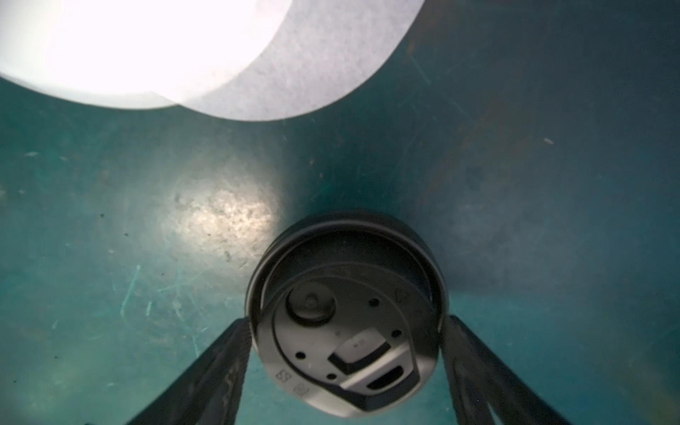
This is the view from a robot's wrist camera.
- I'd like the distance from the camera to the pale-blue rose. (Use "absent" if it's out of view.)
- absent
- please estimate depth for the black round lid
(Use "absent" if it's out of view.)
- 8.9 cm
